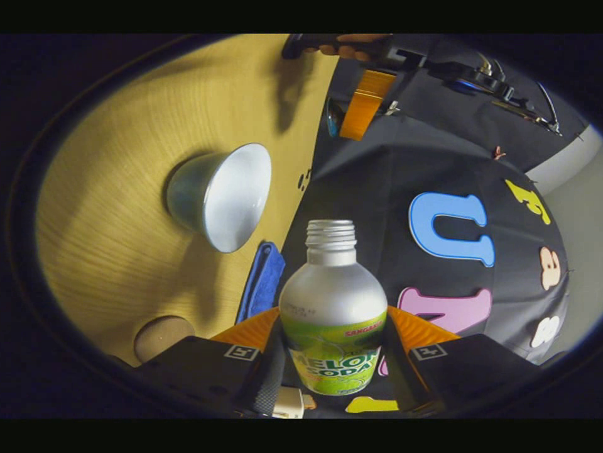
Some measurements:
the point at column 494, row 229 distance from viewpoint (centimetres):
38.7
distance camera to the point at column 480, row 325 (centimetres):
32.5
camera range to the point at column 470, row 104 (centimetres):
35.5
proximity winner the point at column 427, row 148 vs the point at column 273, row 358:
point at column 273, row 358
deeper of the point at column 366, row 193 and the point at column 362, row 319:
point at column 366, row 193
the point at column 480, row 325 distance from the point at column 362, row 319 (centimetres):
59.7
